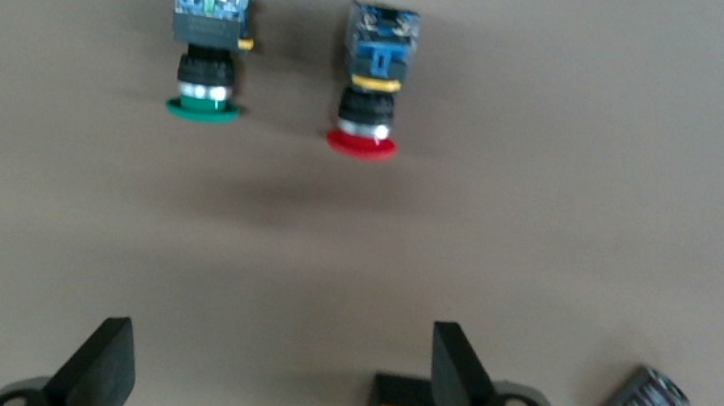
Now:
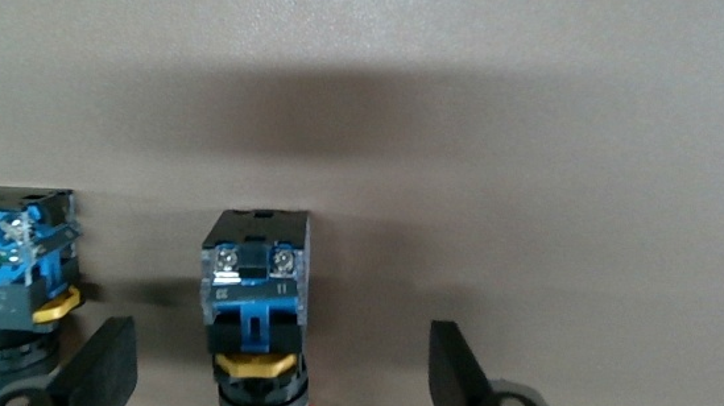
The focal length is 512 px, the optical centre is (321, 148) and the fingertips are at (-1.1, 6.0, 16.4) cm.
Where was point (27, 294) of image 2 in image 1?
[238, 27]
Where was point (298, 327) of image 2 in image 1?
[406, 67]
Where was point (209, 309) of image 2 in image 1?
[356, 46]
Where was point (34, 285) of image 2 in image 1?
[241, 22]
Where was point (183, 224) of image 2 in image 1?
[321, 7]
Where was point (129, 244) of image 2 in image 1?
[284, 15]
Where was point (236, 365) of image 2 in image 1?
[367, 81]
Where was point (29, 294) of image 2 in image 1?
[239, 27]
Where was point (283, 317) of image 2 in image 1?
[398, 60]
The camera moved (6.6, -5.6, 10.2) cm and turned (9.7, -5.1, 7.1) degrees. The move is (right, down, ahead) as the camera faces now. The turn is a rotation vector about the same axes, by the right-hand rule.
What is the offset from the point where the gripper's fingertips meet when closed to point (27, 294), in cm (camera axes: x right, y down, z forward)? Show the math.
Match in image 1: (238, 27)
Lens distortion: small
With the camera's turn undone = (238, 27) rotated by (-9.7, 5.1, -7.1) degrees = (277, 124)
Parallax in x = 277 - 27 = 250 px
Pixels from centre = 277 - 321 = -44 px
Depth = (focal length * move right - pixels from centre * move ahead) / parallax = (512 * 6.6 - (-44) * 10.2) / 250 = (3379.2 - (-448.8)) / 250 = 3828 / 250 = 15.3 cm
Right of the camera = (x - centre x) * depth / focal length = (27 - 321) * 15.3 / 512 = -8.8 cm
Down from the camera = (y - centre y) * depth / focal length = (294 - 148) * 15.3 / 512 = 4.4 cm
Offset = (right, down, depth) - fingertips = (-8.8, 4.4, 15.3) - (-1.1, 6.0, 16.4) = (-7.7, -1.6, -1.1) cm
Between the fingers? no
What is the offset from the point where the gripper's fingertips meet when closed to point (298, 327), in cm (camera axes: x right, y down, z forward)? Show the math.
Match in image 1: (406, 67)
Lens distortion: small
With the camera's turn undone = (406, 67) rotated by (-9.7, 5.1, -7.1) degrees = (447, 141)
Parallax in y = 141 - 327 = -186 px
Pixels from centre = 141 - 148 = -7 px
Depth = (focal length * move down - pixels from centre * move ahead) / parallax = (512 * (-5.6) - (-7) * 10.2) / (-186) = (-2867.2 - (-71.4)) / (-186) = -2795.8 / (-186) = 15.0 cm
Right of the camera = (x - centre x) * depth / focal length = (298 - 321) * 15.0 / 512 = -0.7 cm
Down from the camera = (y - centre y) * depth / focal length = (327 - 148) * 15.0 / 512 = 5.2 cm
Offset = (right, down, depth) - fingertips = (-0.7, 5.2, 15.0) - (-1.1, 6.0, 16.4) = (0.4, -0.8, -1.4) cm
Between the fingers? yes
